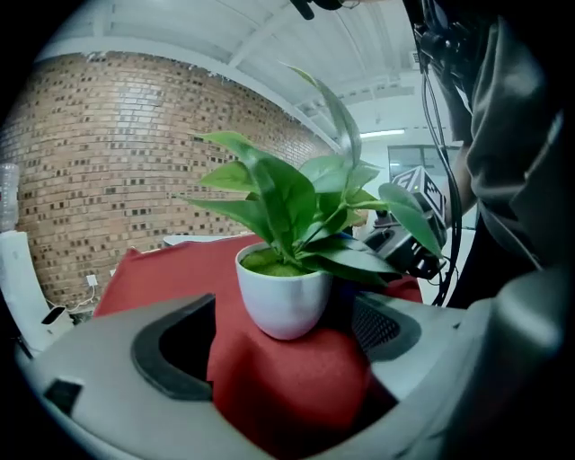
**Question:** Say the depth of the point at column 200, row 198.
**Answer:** 1.3 m

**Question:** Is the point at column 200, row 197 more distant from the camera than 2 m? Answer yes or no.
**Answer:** no

